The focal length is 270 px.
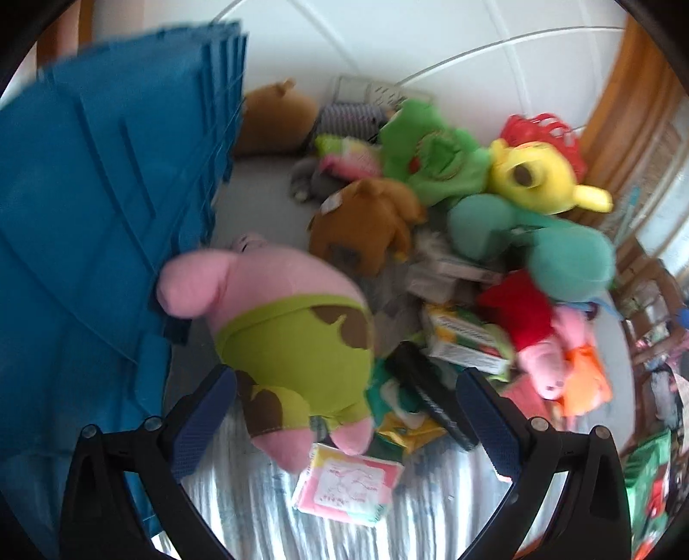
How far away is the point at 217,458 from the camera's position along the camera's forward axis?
21.2 cm

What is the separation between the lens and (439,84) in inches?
19.62

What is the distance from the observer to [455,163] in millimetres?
393

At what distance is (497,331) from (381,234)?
7.83 inches

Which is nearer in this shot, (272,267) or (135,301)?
(135,301)

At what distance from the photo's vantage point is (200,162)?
0.670 ft

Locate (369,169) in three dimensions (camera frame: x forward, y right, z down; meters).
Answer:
(0.397, 0.043, -0.197)

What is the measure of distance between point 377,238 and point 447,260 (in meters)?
0.106

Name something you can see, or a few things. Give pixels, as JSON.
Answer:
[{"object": "blue crate", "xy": [86, 216]}]

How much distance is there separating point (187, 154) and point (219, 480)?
0.308 metres

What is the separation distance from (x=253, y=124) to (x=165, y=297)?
1.411 feet

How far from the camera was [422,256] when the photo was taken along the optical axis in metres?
0.348

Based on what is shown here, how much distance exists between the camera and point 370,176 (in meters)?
0.394

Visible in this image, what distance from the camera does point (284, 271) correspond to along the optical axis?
185 millimetres

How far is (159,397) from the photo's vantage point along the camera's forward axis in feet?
0.446

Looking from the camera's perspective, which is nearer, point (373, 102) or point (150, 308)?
point (150, 308)

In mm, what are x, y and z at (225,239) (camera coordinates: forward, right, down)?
(364, -175, -78)

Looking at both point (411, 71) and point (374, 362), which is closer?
point (374, 362)
